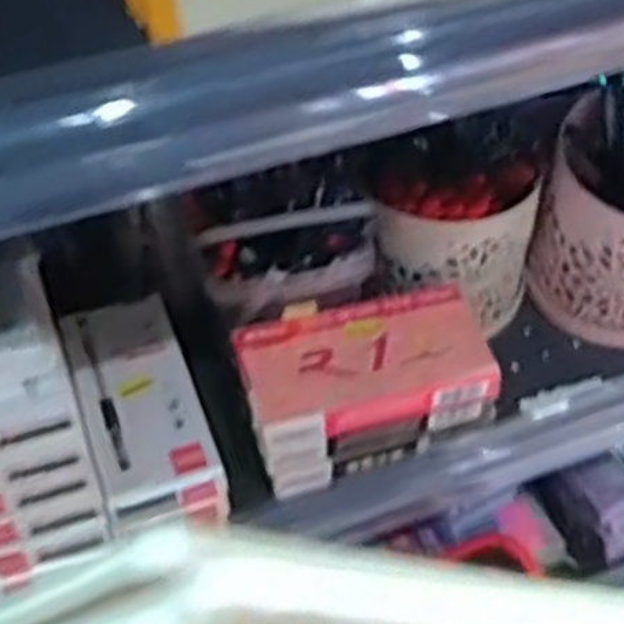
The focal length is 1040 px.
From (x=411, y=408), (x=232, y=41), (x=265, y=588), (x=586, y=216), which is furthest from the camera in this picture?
(x=586, y=216)

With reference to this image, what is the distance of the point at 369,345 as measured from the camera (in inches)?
25.74

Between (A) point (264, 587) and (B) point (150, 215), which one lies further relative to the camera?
(B) point (150, 215)

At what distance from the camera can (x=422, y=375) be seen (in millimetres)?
636

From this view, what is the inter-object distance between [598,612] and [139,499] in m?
0.434

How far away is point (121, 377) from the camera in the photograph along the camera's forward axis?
0.658 metres

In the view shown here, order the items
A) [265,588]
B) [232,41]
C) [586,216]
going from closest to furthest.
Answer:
1. [265,588]
2. [232,41]
3. [586,216]

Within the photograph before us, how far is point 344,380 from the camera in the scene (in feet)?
2.105

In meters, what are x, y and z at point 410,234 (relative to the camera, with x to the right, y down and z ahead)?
(0.065, -0.051, 0.694)

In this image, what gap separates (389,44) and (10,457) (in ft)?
0.916

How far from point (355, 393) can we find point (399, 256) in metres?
0.116

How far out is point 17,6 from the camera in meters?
0.551

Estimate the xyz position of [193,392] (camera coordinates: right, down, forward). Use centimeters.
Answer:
(-7.4, 5.0, 65.0)

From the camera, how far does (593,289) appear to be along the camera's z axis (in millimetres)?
733

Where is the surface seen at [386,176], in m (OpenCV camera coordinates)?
(0.049, -0.089, 0.689)

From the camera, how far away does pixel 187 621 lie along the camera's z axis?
0.148 metres

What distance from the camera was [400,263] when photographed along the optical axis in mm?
707

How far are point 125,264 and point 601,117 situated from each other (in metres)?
0.351

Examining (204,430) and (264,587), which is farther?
(204,430)

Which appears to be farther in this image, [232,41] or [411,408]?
[411,408]

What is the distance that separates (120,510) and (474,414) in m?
0.232

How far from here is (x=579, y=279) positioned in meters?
0.735

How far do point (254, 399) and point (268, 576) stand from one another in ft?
1.558
